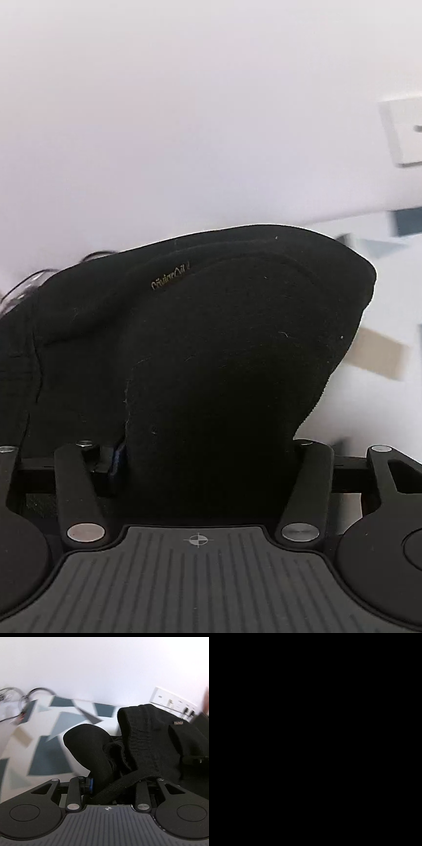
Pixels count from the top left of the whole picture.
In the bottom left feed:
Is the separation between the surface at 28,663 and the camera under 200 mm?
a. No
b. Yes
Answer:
a.
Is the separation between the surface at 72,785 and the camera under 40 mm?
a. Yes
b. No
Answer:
b.
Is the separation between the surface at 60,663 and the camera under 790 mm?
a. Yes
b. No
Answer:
a.
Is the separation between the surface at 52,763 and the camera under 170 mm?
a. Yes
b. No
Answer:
b.
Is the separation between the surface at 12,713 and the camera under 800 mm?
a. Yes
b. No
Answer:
a.
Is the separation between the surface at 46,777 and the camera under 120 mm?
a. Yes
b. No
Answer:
b.
